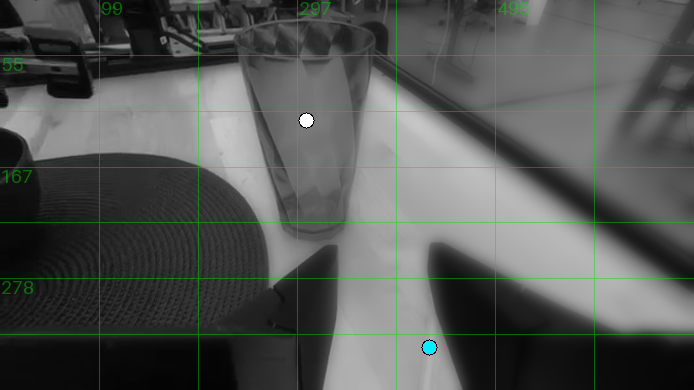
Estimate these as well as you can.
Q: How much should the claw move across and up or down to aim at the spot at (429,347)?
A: Adjust 4.2 cm to the right and 11.4 cm down.
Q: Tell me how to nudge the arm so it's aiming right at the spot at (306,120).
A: 3.7 cm to the left and 2.3 cm up, then it's aligned.
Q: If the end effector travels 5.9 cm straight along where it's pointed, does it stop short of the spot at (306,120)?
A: Yes.
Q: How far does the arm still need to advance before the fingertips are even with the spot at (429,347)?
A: The spot at (429,347) is 8.2 cm ahead.
